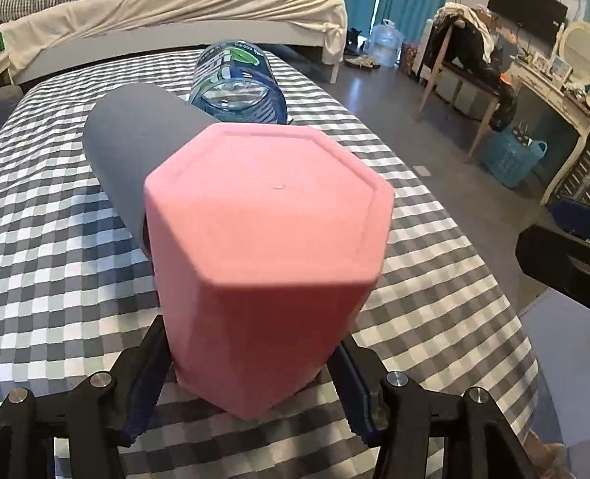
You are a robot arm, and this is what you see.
[request] Would you say the spot at <70, 256> is behind the spot at <358, 427>, depth-wise, from the camera's view? True or false?
[reply] true
[request] Relative to the camera, is the spot at <130, 46> farther off than the spot at <350, 445>? True or false?
[reply] true
[request] Depth estimate for the spot at <322, 379>, please.
[reply] 124 millimeters
